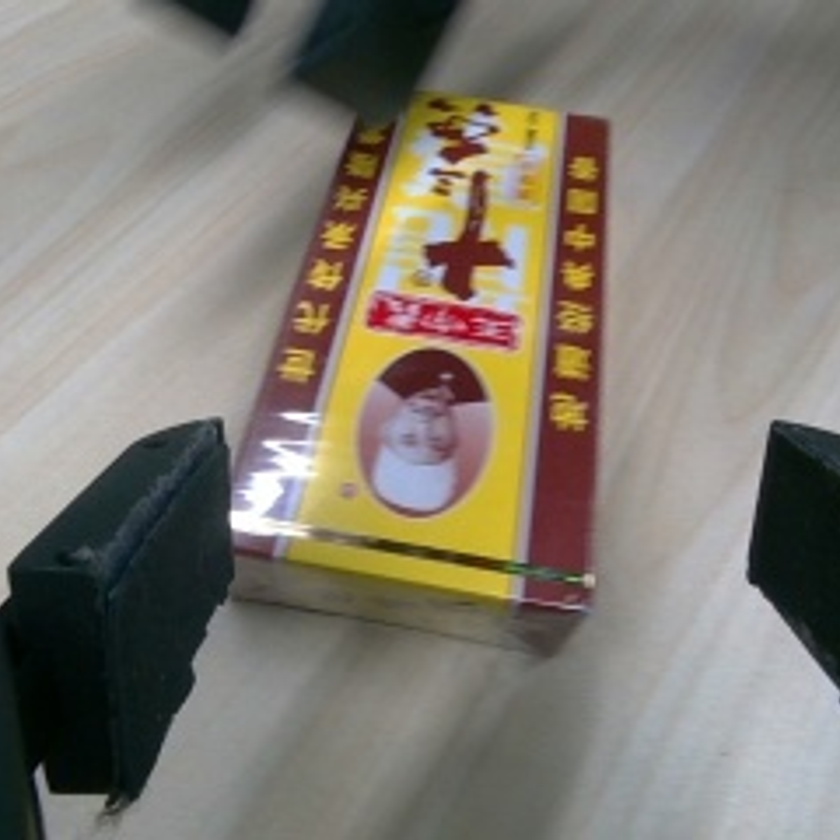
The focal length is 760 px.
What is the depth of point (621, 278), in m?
0.185
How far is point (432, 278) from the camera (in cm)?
14.8
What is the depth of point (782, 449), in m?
0.092
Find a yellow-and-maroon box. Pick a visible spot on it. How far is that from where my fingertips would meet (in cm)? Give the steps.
Where the fingertips would meet: pixel (492, 470), depth ≈ 11.4 cm
Yellow-and-maroon box: pixel (418, 456), depth ≈ 12.8 cm
Ahead = object depth − fingertip depth = 12.8 − 11.4 = 1.4 cm
Right of the fingertips ≈ -1.1 cm
Down from the fingertips ≈ -0.1 cm
Straight-line distance = √(ahead² + right² + down²) = √(1.4² + (-1.1)² + (-0.1)²) = 1.8 cm
